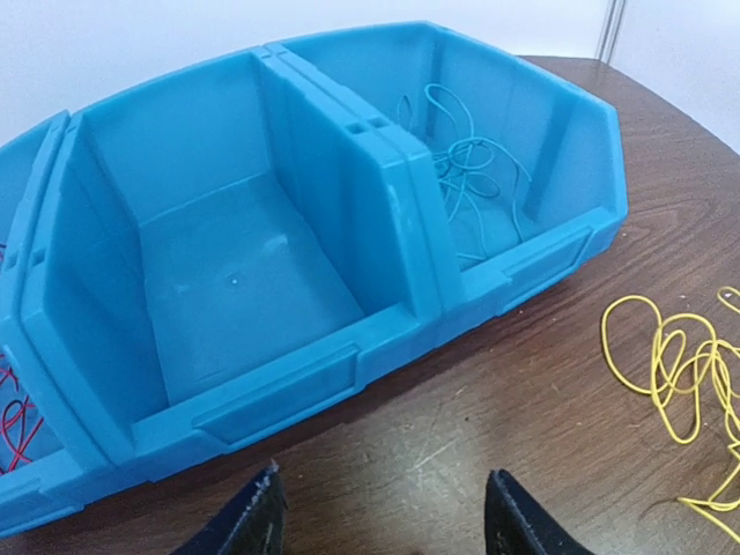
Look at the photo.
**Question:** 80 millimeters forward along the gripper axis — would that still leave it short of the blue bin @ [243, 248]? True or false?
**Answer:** True.

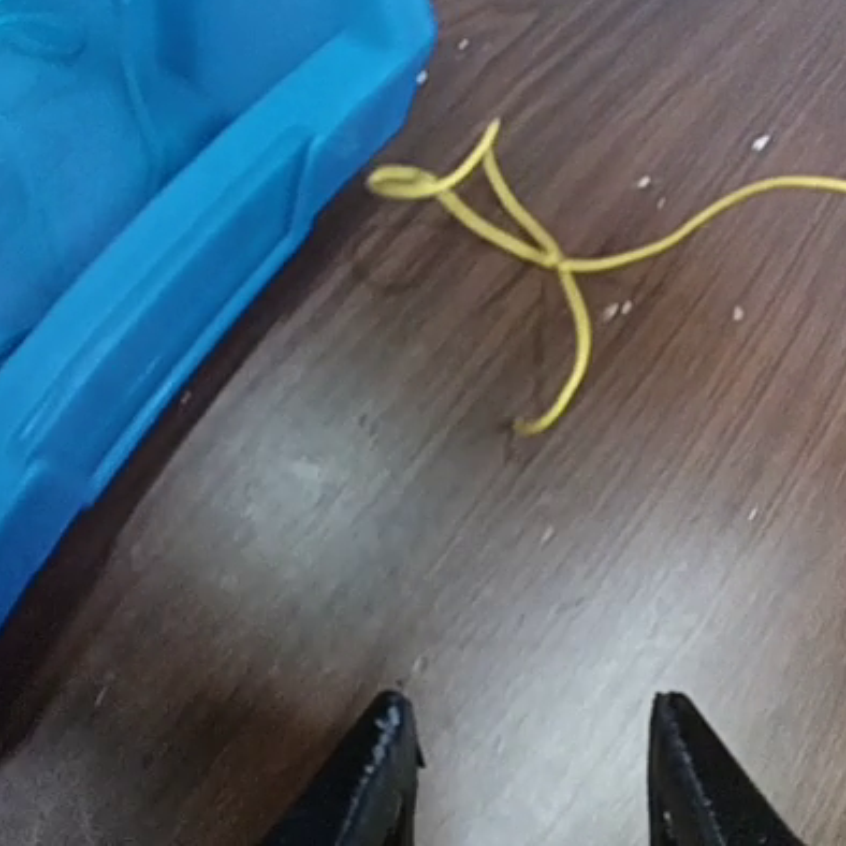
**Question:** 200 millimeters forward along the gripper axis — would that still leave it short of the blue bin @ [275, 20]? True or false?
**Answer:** False.

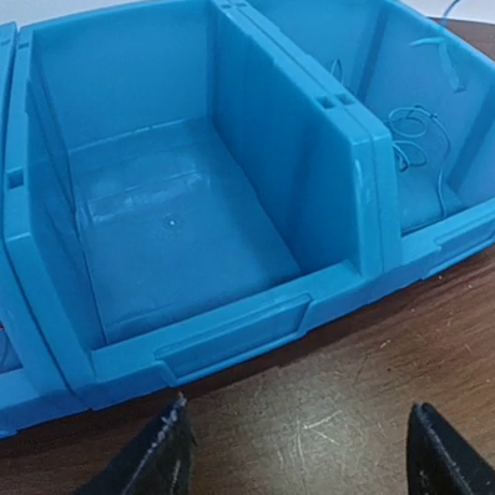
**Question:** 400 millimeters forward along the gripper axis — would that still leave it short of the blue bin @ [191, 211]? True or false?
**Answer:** False.

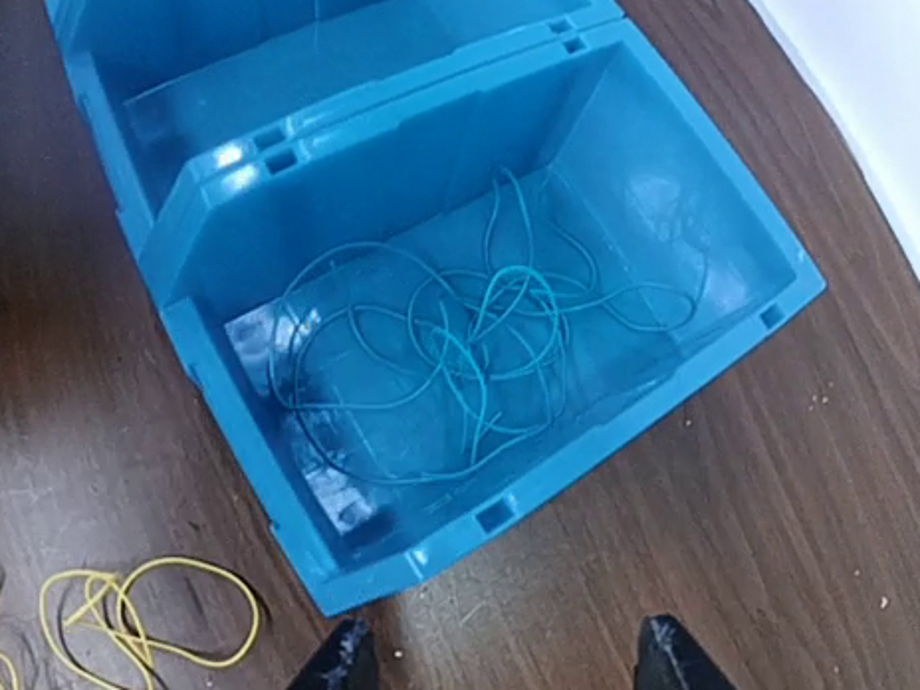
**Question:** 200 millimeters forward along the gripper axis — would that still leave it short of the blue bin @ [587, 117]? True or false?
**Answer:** True.

